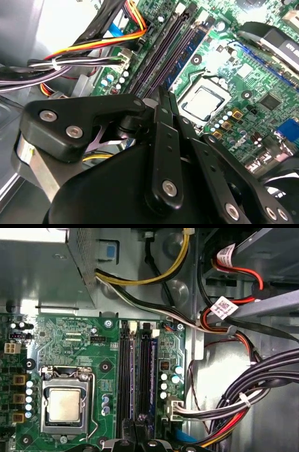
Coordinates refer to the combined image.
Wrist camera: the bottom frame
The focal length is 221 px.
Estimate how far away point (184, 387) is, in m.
0.218
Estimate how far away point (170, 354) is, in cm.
22.3
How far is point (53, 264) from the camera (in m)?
0.102
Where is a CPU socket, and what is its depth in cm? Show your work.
Position in the image: (65, 403)
Edges: (67, 435), (67, 366)
Apparent size = 435 − 366 = 69 px
Actual size ≈ 6.7 cm
Distance = focal length × actual size / apparent size = 221 × 6.7 / 69 = 21.5 cm
